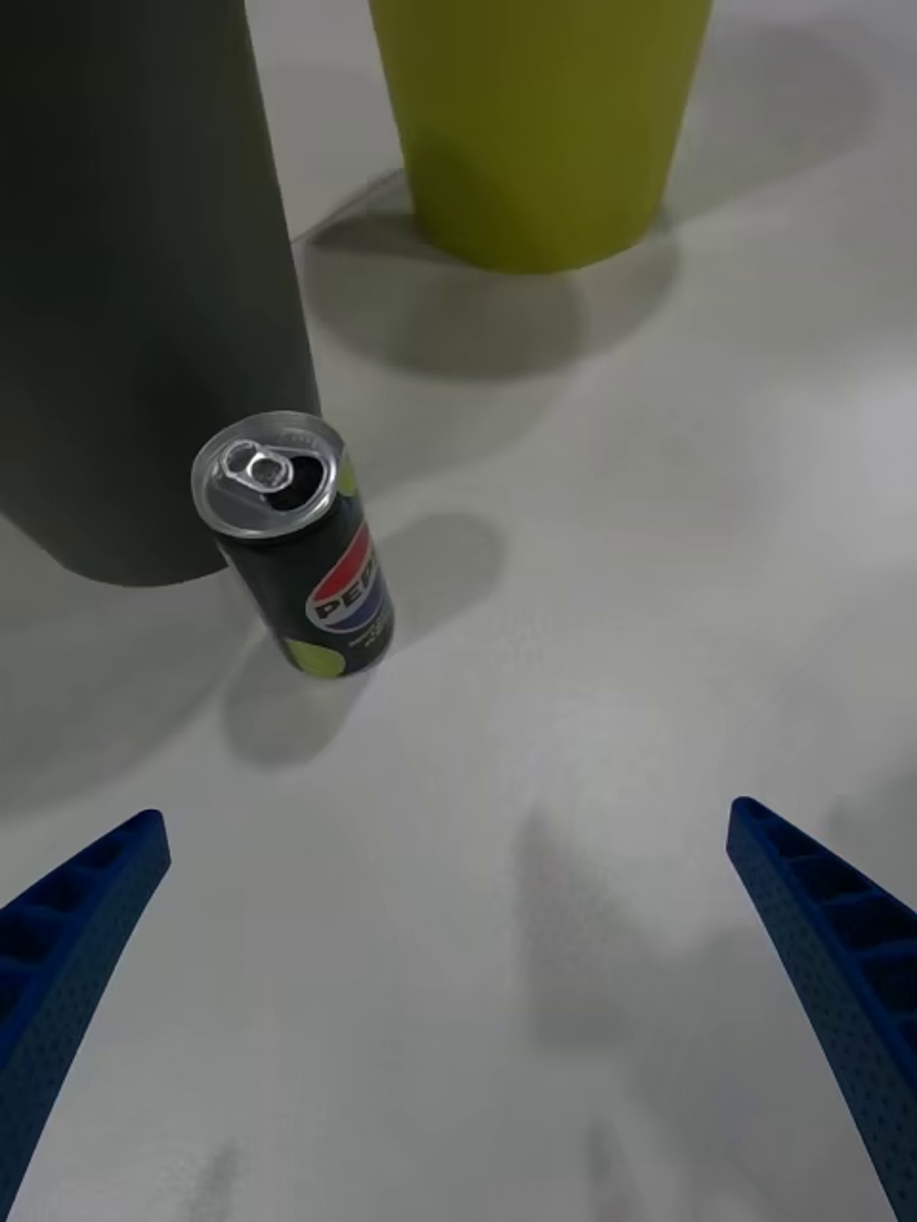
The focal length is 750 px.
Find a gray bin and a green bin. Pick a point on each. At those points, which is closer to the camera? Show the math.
Gray bin: pixel (134, 287), depth ≈ 22.5 cm
Green bin: pixel (535, 125), depth ≈ 36.4 cm
Depths: 22.5 < 36.4
Closer: gray bin
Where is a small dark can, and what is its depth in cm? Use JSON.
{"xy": [300, 547], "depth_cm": 24.0}
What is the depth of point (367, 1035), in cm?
25.0
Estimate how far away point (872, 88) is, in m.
0.514
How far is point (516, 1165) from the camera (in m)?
0.229
